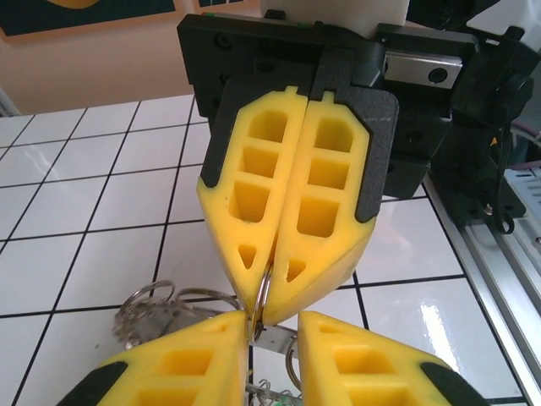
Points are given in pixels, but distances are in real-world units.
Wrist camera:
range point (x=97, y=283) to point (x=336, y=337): 33.9 cm.
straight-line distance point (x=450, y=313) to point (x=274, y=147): 26.6 cm.
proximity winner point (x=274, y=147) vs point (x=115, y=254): Point (x=274, y=147).
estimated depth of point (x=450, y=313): 28.3 cm.
